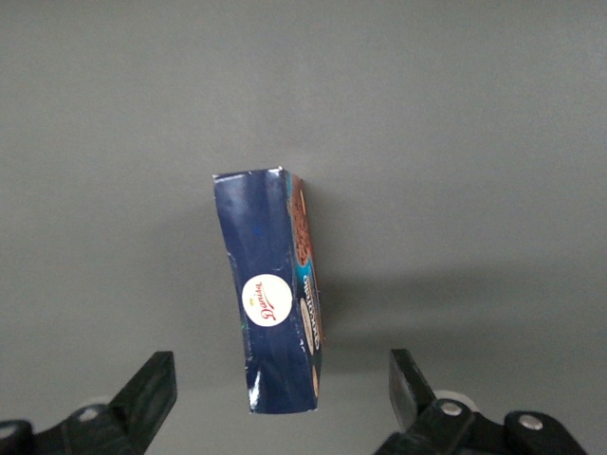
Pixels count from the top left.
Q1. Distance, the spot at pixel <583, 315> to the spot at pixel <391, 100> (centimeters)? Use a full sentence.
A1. Measured in 3D, the distance from the spot at pixel <583, 315> to the spot at pixel <391, 100> is 26.3cm.

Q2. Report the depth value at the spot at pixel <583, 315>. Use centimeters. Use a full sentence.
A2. From the lens, the spot at pixel <583, 315> is about 33.6cm away.

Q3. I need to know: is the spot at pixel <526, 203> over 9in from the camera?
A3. yep

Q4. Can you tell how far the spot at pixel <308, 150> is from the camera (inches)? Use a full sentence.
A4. The z-distance from the camera to the spot at pixel <308, 150> is 12.9in.

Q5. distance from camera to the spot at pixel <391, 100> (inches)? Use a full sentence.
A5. Measured from the camera, the spot at pixel <391, 100> is 12.6in away.

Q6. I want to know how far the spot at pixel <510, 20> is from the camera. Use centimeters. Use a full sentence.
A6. The range from the camera to the spot at pixel <510, 20> is 30.9cm.

